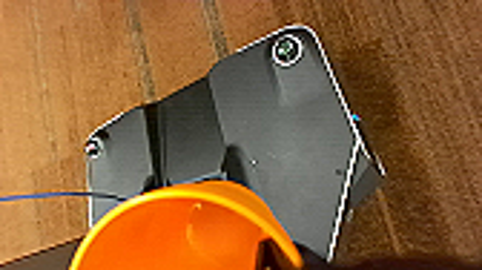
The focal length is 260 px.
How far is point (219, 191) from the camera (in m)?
0.129
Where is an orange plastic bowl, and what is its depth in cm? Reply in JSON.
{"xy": [190, 225], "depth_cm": 16.6}
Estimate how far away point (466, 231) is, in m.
0.578
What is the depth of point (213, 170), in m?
0.526
